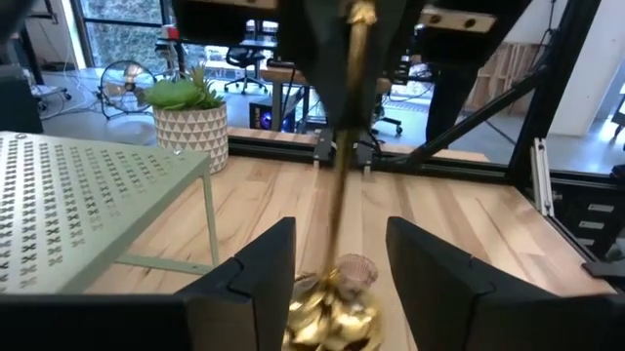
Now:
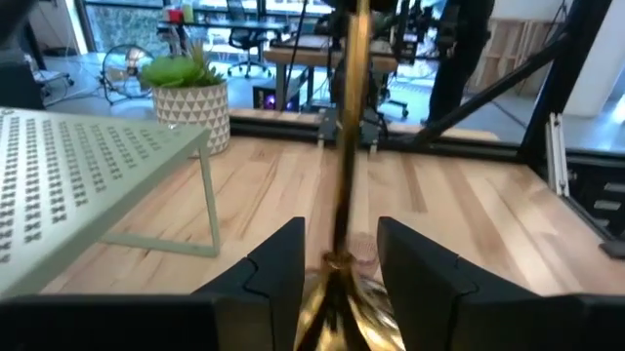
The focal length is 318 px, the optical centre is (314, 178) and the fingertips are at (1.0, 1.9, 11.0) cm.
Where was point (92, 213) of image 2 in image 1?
[107, 237]
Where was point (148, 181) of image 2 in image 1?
[158, 207]
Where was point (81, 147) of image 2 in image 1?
[93, 172]
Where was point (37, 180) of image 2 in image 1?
[55, 205]
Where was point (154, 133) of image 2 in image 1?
[161, 158]
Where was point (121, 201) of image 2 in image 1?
[133, 226]
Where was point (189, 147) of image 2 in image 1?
[194, 173]
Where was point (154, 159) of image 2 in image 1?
[162, 184]
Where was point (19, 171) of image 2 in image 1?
[37, 195]
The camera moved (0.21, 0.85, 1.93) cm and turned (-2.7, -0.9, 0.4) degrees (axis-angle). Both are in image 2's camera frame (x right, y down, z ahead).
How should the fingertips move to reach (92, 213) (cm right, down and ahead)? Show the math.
Match in image 1: (107, 237)
Lens distortion: small
Corrected for the turn = (107, 237) rotated by (2.7, 0.9, -0.4) degrees = (116, 223)
Parallax in x = 116 - 92 = 24 px
Pixels from centre = 116 - 314 = -198 px
Depth = (focal length * move right - pixels from centre * move ahead) / parallax = (318 * 0.21 - (-198) * 1.93) / 24 = (66.78 - (-382.14)) / 24 = 448.92 / 24 = 18.7 cm
Right of the camera ~ -13.3 cm
Down from the camera ~ 2.1 cm
Offset = (right, down, depth) - fingertips = (-13.3, 2.1, 18.7) - (1.0, 1.9, 11.0) = (-14.3, 0.2, 7.7) cm
Between the fingers? no
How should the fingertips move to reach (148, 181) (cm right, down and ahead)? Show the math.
Match in image 1: (158, 207)
Lens distortion: small
Corrected for the turn = (158, 207) rotated by (2.7, 0.9, -0.4) degrees = (165, 193)
Parallax in x = 165 - 148 = 17 px
Pixels from centre = 165 - 314 = -149 px
Depth = (focal length * move right - pixels from centre * move ahead) / parallax = (318 * 0.21 - (-149) * 1.93) / 17 = (66.78 - (-287.57)) / 17 = 354.35 / 17 = 20.8 cm
Right of the camera = (x - centre x) * depth / focal length = (148 - 314) * 20.8 / 318 = -10.9 cm
Down from the camera = (y - centre y) * depth / focal length = (181 - 178) * 20.8 / 318 = 0.2 cm
Offset = (right, down, depth) - fingertips = (-10.9, 0.2, 20.8) - (1.0, 1.9, 11.0) = (-11.9, -1.7, 9.8) cm
Between the fingers? no
